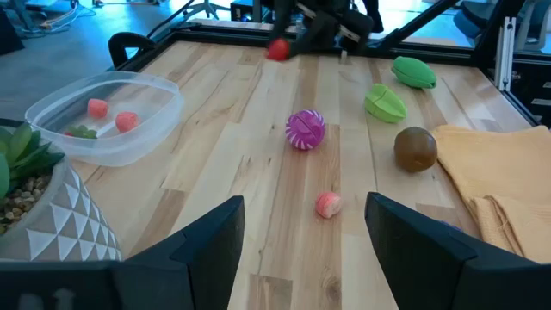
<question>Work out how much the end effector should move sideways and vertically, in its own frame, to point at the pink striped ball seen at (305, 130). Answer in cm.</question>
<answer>It's 2.4 cm right and 3.6 cm down.</answer>
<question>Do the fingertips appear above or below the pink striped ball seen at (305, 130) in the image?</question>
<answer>The fingertips appear below the pink striped ball seen at (305, 130) in the image.</answer>
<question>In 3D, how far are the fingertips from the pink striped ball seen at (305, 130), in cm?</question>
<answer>26.7 cm away.</answer>
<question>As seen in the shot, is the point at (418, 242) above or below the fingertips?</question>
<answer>The point at (418, 242) appears below the fingertips in the shot.</answer>
